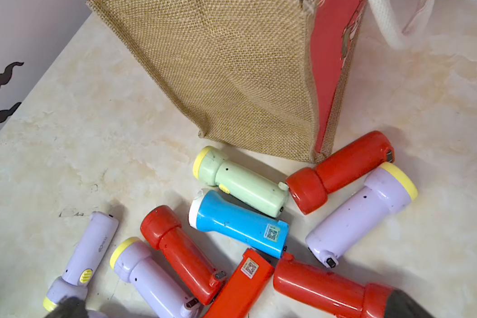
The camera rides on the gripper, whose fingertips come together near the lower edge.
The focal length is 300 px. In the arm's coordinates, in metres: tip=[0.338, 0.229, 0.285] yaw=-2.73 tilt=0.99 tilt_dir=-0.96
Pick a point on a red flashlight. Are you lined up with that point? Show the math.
Red flashlight: pixel (368, 152)
Going straight down, the gripper lands at: (311, 316)
Gap right in the picture ≈ 0.083 m
Gap up in the picture ≈ 0.150 m
Picture right, in the arm's axes = (cos(yaw), sin(yaw)) = (cos(-2.73), sin(-2.73)) = (-0.916, -0.400)
Picture up, in the arm's axes = (-sin(yaw), cos(yaw)) = (0.400, -0.916)
Move = gap right × picture right + gap up × picture up = 0.083 × (-0.916, -0.400) + 0.150 × (0.400, -0.916) = (-0.016, -0.171) m
Target = tip + move = (0.338, 0.229) + (-0.016, -0.171) = (0.322, 0.058) m
Distance to move = √((-0.016)² + (-0.171)²) = 0.172 m
Lined up (within 0.02 m)? 0.172 ≥ 0.02, so no
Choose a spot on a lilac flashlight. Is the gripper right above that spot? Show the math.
Lilac flashlight: pixel (389, 192)
Going straight down, the gripper lands at: (311, 316)
Gap right in the picture ≈ 0.094 m
Gap up in the picture ≈ 0.105 m
Picture right, in the arm's axes = (cos(yaw), sin(yaw)) = (cos(-2.73), sin(-2.73)) = (-0.916, -0.400)
Picture up, in the arm's axes = (-sin(yaw), cos(yaw)) = (0.400, -0.916)
Move = gap right × picture right + gap up × picture up = 0.094 × (-0.916, -0.400) + 0.105 × (0.400, -0.916) = (-0.044, -0.134) m
Target = tip + move = (0.338, 0.229) + (-0.044, -0.134) = (0.294, 0.095) m
Distance to move = √((-0.044)² + (-0.134)²) = 0.141 m
Lined up (within 0.02 m)? 0.141 ≥ 0.02, so no
